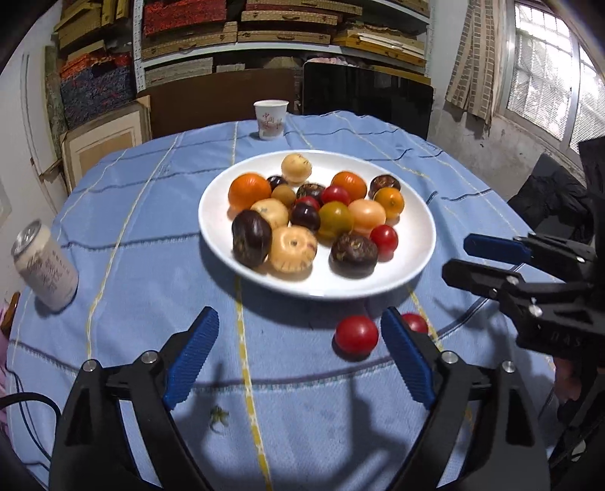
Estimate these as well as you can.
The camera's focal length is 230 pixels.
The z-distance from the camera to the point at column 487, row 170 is 108.7 centimeters.
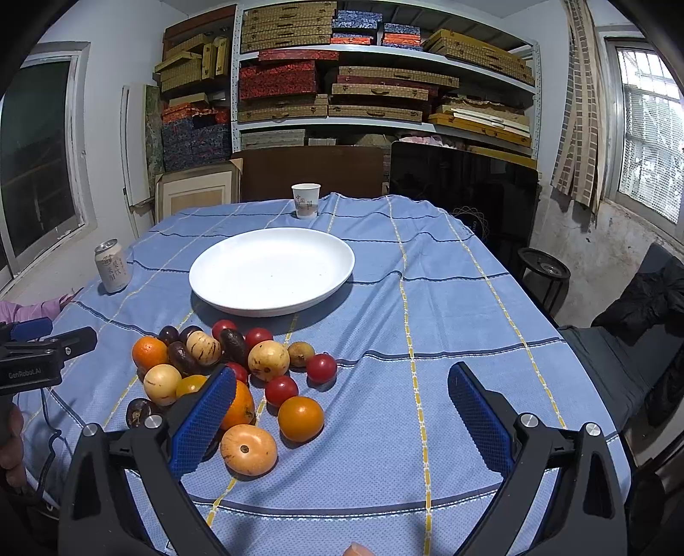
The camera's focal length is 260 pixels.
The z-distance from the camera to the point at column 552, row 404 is 19.8 centimeters.
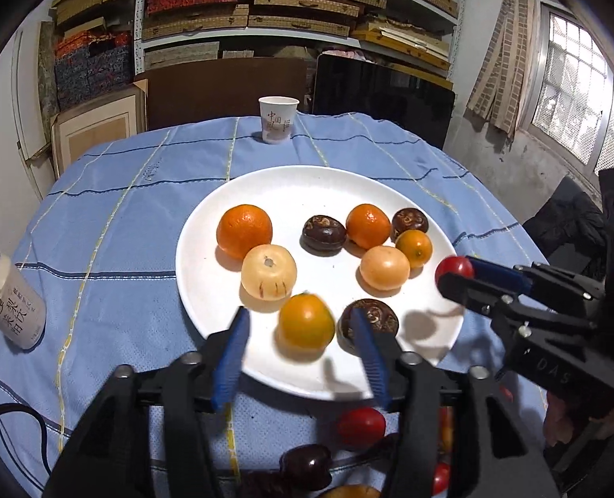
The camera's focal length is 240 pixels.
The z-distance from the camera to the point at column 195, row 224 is 19.3 centimeters.
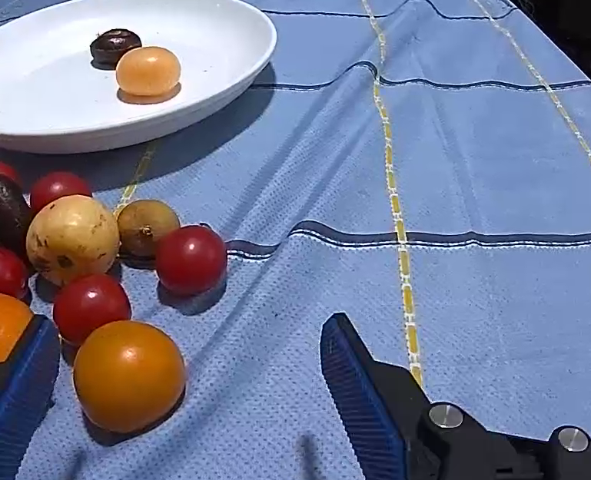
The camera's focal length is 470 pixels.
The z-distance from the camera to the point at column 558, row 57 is 37.7 centimeters.
